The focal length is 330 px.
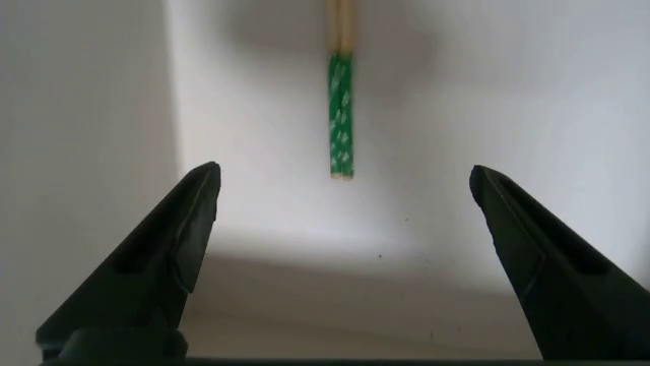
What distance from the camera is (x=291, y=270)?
9.99 inches

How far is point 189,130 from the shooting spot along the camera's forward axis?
0.233m

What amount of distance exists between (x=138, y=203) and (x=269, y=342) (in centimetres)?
13.0

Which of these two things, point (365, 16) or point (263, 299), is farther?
point (263, 299)

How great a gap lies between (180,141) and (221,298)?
12.8 centimetres

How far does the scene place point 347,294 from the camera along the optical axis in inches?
10.01

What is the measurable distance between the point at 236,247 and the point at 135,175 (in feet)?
0.290

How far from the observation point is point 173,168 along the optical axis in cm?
23.6

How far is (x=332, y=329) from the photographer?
0.258 meters

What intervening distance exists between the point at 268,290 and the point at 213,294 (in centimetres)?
4.7

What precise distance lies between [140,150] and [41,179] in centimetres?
6.2

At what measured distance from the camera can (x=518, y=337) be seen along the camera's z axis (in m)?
0.239

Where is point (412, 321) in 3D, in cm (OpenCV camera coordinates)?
(6.7, 10.4, 25.2)

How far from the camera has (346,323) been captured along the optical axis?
0.263 m

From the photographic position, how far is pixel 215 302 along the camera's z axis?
10.55 inches

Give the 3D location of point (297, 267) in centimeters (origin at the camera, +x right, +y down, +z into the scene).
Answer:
(-2.0, 6.3, 25.2)

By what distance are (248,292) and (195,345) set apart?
0.053 meters

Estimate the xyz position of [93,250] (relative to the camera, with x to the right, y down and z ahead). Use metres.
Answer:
(-0.121, 0.035, 0.176)

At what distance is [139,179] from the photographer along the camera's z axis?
20.6cm
